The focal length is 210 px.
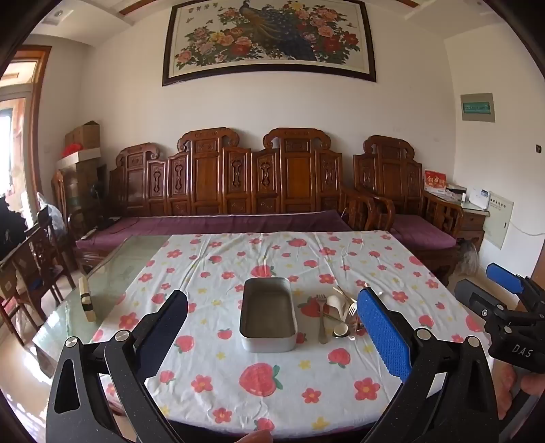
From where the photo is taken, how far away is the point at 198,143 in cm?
147.8

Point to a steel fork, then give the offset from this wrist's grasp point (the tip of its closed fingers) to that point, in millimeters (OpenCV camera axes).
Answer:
(321, 319), offset (123, 184, 354)

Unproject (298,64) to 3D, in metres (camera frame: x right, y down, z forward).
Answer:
(0.209, -1.311, 1.252)

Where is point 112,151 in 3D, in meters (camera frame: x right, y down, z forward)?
(-1.563, -0.789, 1.490)

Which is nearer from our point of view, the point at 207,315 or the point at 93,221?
the point at 207,315

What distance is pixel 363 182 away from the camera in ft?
5.016

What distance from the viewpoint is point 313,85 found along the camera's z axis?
1.331m

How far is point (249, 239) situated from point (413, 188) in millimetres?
1518

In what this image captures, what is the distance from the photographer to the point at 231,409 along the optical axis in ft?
0.880

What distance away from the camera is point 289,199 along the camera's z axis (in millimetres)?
1557

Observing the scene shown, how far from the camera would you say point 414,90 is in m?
1.257

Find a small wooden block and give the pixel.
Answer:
(86,303)

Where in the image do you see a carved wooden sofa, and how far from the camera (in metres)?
[238, 191], 1.552 metres

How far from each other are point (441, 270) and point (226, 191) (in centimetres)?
170.8

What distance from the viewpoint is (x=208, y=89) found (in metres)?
1.343

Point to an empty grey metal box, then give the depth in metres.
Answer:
(267, 314), 0.505 metres

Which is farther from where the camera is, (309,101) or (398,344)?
(309,101)

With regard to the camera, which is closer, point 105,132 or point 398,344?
point 398,344

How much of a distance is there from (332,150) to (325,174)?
0.726ft

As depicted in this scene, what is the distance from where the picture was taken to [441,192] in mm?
1459

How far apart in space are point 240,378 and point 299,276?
382 mm
